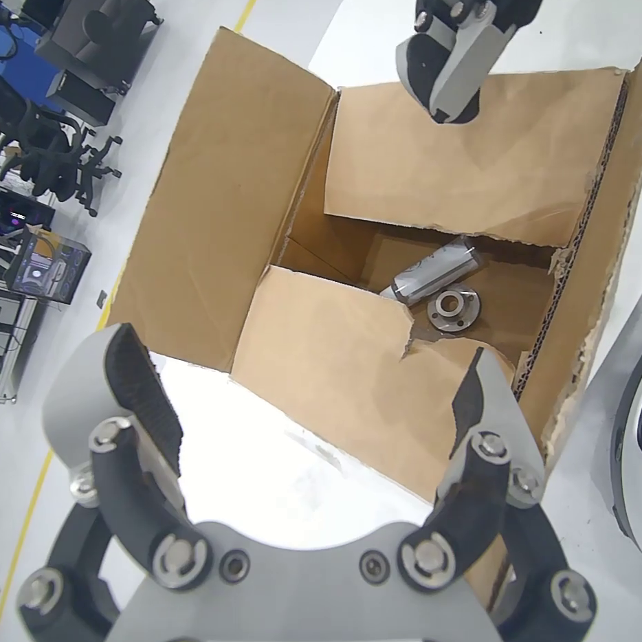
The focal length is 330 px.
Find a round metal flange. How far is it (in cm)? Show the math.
Pixel: (456, 308)
Opposite edges: (433, 325), (476, 292)
Span in the image = sqrt((476 - 433)^2 + (325 - 292)^2) = 54 px
Actual span ≈ 5.7 cm
Depth = focal length * actual span / span in the image = 330 * 5.7 / 54 = 34.8 cm
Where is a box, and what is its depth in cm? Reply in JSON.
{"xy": [294, 194], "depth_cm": 31.3}
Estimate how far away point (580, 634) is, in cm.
5.6
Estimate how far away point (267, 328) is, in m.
0.311
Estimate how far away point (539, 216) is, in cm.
22.4
